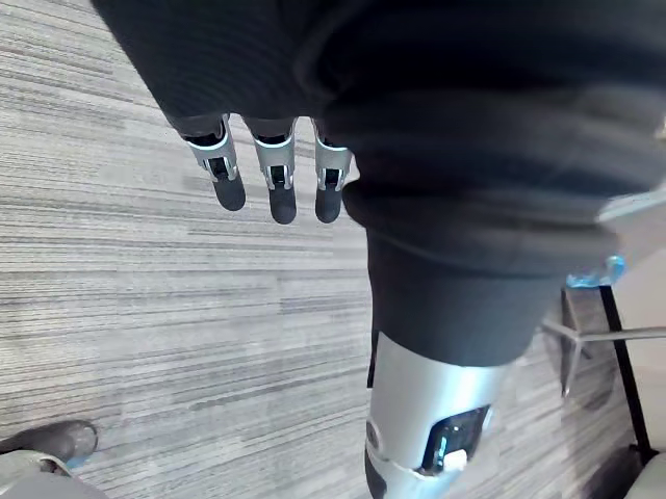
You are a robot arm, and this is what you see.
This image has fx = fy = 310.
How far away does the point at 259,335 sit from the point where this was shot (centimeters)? 59.5 cm.
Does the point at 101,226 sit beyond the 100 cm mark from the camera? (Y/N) N.
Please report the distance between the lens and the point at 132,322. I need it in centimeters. 49.4 cm.
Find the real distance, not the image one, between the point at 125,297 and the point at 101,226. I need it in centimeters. 11.9 cm.
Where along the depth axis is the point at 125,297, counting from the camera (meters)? 0.495 m.
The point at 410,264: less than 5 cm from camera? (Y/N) N.
